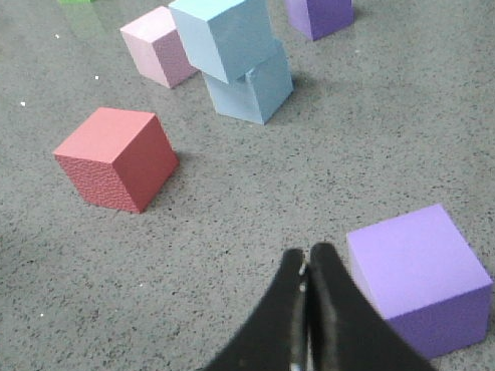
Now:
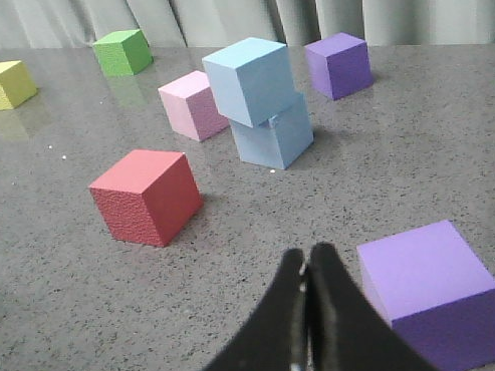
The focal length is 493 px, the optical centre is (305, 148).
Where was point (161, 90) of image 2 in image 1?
[123, 31]
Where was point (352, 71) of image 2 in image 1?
[333, 9]
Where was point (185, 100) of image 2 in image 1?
[151, 45]
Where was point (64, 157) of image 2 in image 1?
[23, 104]
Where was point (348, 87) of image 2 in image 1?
[329, 26]
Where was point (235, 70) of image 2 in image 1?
[207, 23]
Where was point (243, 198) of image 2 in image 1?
[221, 157]
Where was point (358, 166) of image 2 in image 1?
[341, 122]
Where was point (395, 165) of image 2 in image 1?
[379, 121]
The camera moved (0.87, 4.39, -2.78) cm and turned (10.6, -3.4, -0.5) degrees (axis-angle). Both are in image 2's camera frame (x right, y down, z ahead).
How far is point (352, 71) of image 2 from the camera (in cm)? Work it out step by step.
Same point in image 1: (333, 9)
Lens distortion: small
Without the rotation = (333, 9) rotated by (-10.6, 3.4, 0.5) degrees = (362, 104)
Shift in y = 104 - 71 = 33 px
Pixels from centre = 104 - 148 = -44 px
Depth = (focal length * move down - pixels from centre * move ahead) / shift = (493 * 4.39 - (-44) * (-2.78)) / 33 = (2164.27 - 122.32) / 33 = 2041.95 / 33 = 61.9 cm
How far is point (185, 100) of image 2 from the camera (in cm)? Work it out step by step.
Same point in image 1: (151, 45)
Lens distortion: small
Without the rotation = (151, 45) rotated by (-10.6, 3.4, 0.5) degrees = (186, 137)
Shift in y = 137 - 100 = 37 px
Pixels from centre = 137 - 148 = -11 px
Depth = (focal length * move down - pixels from centre * move ahead) / shift = (493 * 4.39 - (-11) * (-2.78)) / 37 = (2164.27 - 30.58) / 37 = 2133.69 / 37 = 57.7 cm
